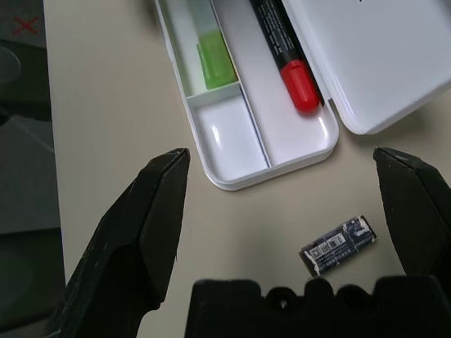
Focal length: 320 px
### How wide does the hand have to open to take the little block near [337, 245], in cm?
1.7 centimetres

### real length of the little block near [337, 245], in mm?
Around 43 millimetres, longest side.

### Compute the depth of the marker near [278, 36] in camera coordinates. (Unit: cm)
It's about 21.6 centimetres away.

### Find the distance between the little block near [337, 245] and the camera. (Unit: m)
It's about 0.179 metres away.

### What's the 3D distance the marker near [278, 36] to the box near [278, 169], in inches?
My estimate is 3.5 inches.

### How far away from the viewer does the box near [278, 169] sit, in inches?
It's 7.7 inches away.

